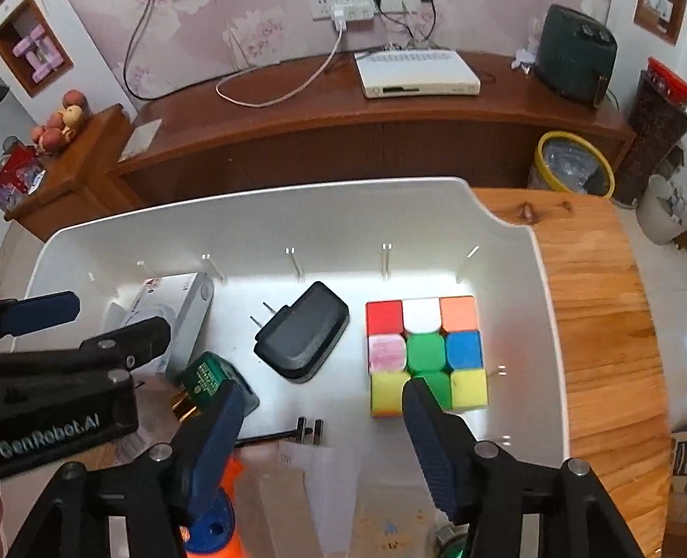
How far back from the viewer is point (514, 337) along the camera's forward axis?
14.6cm

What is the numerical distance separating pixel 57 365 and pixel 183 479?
0.055 metres

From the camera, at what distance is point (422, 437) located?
0.091 m

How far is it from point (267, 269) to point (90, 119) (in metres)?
1.208

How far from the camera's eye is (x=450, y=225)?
176 mm

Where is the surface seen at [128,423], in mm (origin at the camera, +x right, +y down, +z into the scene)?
(-61, 40, 73)

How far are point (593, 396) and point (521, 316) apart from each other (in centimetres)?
11.1

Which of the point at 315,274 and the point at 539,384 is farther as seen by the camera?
the point at 315,274

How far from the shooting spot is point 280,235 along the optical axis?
0.188 m

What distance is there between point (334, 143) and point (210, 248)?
0.745m

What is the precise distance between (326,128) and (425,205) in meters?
0.734

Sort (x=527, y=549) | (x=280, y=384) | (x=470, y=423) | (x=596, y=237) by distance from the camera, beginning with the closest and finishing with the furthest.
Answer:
1. (x=527, y=549)
2. (x=470, y=423)
3. (x=280, y=384)
4. (x=596, y=237)

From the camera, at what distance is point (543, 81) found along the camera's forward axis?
2.571 feet

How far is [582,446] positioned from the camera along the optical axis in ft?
0.510

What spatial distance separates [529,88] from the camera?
2.535ft

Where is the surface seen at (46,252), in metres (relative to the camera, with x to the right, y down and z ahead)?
(-0.212, -0.023, 0.167)

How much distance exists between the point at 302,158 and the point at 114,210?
24.88 inches

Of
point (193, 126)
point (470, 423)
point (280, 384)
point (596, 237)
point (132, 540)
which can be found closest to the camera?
point (132, 540)

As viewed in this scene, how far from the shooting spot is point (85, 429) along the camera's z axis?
6.2 cm

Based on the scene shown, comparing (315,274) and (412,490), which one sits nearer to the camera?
(412,490)

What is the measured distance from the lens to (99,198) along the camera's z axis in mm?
801

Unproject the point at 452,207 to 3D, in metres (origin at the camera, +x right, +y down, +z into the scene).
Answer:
(0.057, -0.038, 0.163)
